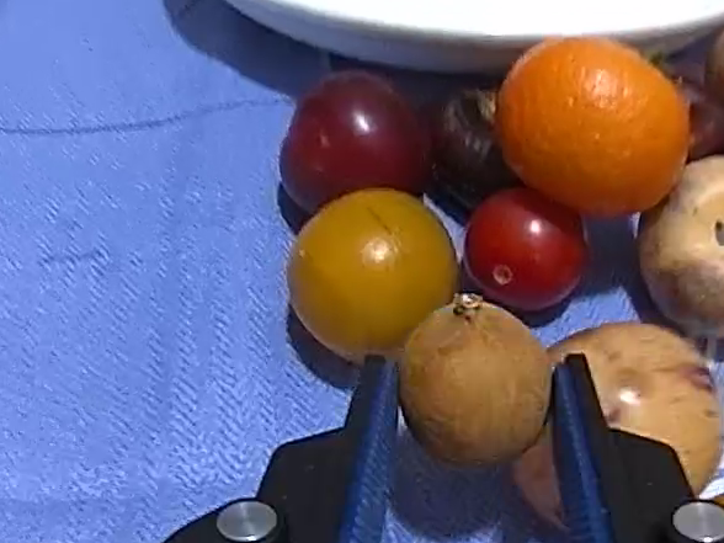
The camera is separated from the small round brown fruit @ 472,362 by 10.9 cm.
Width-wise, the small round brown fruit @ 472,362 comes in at 2.3 cm.
